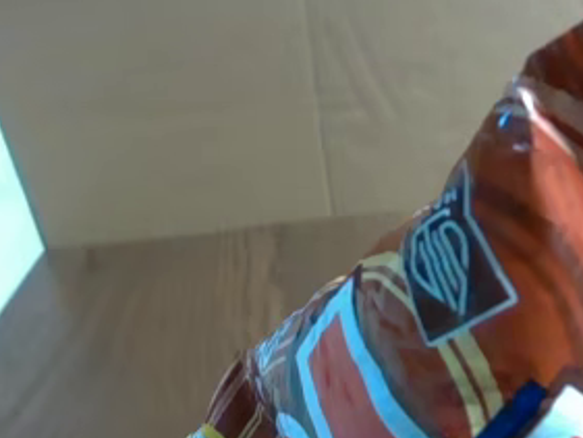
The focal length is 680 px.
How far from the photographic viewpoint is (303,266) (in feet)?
2.834

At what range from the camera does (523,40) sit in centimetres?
86.4

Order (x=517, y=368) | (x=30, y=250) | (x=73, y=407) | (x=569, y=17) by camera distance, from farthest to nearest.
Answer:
1. (x=30, y=250)
2. (x=569, y=17)
3. (x=73, y=407)
4. (x=517, y=368)

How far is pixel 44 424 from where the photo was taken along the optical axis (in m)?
0.648

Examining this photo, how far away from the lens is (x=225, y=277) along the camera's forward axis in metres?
0.869

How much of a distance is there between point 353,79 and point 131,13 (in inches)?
11.39

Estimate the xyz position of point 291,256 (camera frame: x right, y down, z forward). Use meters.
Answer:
(0.003, 0.050, 0.893)

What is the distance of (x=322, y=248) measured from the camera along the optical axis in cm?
90.7

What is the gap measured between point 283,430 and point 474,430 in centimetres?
2.9

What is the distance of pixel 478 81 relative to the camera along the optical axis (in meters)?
0.888

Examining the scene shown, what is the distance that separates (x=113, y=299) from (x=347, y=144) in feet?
1.208

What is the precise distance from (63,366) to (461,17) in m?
0.630

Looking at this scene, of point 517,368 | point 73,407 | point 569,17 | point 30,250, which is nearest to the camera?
point 517,368

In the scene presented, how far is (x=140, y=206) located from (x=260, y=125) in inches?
8.31

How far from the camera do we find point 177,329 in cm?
76.9

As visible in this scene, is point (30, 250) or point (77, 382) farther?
point (30, 250)

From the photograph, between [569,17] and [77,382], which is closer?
[77,382]

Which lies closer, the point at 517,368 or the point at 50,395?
the point at 517,368

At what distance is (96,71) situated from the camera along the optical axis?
2.971ft

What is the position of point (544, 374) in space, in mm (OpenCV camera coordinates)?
(24, 15, 62)

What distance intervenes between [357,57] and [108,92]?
328mm

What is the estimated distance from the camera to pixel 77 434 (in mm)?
628

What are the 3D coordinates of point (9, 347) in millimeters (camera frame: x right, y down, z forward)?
(-315, 146, 781)
